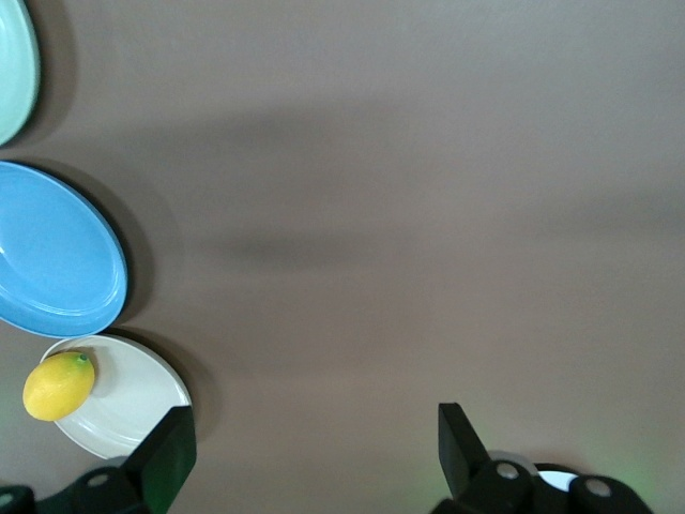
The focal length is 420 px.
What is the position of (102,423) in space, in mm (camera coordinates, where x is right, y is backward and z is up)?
(-319, -538, -216)

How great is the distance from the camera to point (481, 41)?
30.4cm

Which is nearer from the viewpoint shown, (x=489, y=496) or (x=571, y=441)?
(x=489, y=496)

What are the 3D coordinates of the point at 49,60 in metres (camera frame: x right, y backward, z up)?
(-0.246, -0.342, 0.165)

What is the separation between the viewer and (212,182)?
0.378 m

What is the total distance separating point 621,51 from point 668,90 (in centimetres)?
4.8

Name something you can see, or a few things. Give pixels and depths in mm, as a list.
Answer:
- lemon (58,386): 456 mm

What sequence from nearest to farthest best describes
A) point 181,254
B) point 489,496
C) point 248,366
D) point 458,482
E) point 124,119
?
point 489,496 < point 458,482 < point 124,119 < point 181,254 < point 248,366

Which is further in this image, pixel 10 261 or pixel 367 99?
pixel 10 261

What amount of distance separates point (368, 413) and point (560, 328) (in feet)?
0.771

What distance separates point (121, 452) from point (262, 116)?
1.596 feet

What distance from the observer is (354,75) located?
0.324 m

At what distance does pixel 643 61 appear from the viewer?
30.0cm

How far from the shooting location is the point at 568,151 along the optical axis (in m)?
0.334

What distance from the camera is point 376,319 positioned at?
429mm

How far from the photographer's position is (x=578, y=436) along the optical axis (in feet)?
1.565

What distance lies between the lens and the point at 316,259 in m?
0.404

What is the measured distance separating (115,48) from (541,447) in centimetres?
59.8
